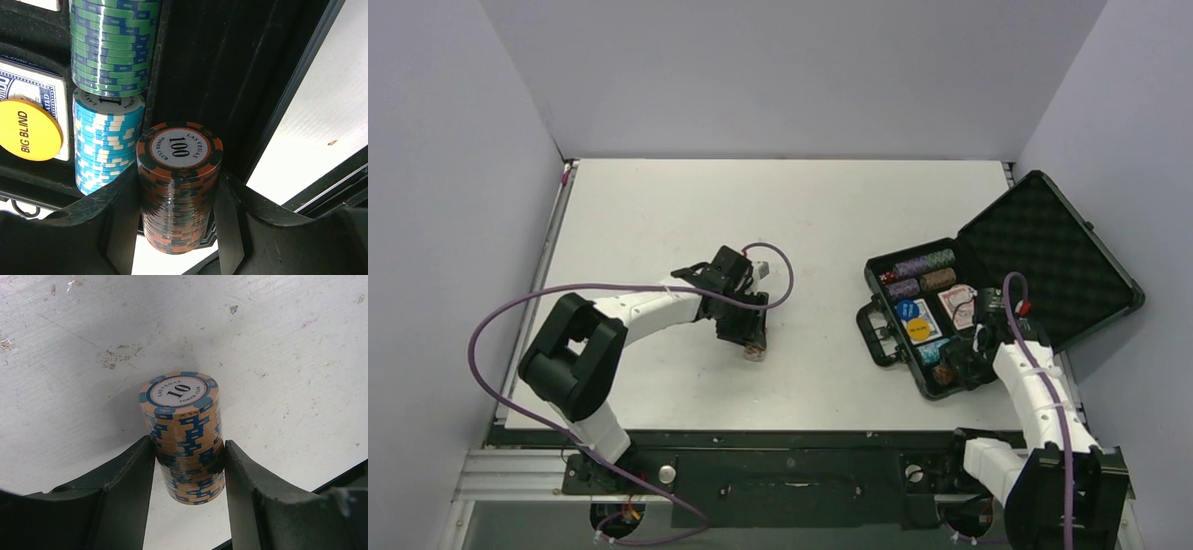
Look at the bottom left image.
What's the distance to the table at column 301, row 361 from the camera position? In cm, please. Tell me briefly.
The camera is 16.7 centimeters from the table at column 301, row 361.
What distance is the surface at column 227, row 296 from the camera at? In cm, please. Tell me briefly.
12.9 centimeters.
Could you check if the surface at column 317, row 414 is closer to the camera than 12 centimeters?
no
